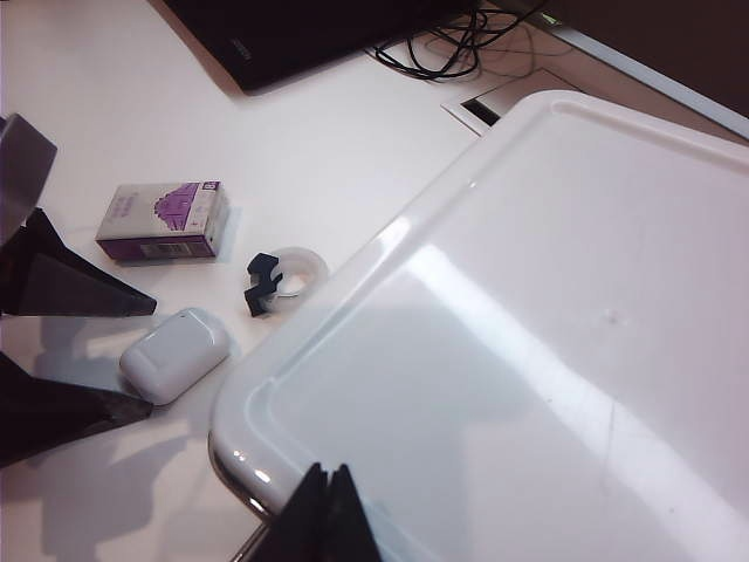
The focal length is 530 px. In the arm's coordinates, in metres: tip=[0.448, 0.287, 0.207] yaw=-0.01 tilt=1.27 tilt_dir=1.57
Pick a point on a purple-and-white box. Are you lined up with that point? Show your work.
Purple-and-white box: at (163, 221)
Going straight down, the gripper lands: below the picture
Gap right in the picture ≈ -0.146 m
Gap up in the picture ≈ 0.227 m
Picture right, in the arm's axes = (cos(yaw), sin(yaw)) = (cos(-0.01), sin(-0.01)) = (1.000, -0.010)
Picture up, in the arm's axes = (-sin(yaw), cos(yaw)) = (0.010, 1.000)
Move = gap right × picture right + gap up × picture up = -0.146 × (1.000, -0.010) + 0.227 × (0.010, 1.000) = (-0.144, 0.228) m
Target = tip + move = (0.448, 0.287) + (-0.144, 0.228) = (0.304, 0.515) m
Length of the move = √((-0.144)² + 0.228²) = 0.270 m
Lined up (within 0.02 m)? 0.270 ≥ 0.02, so no
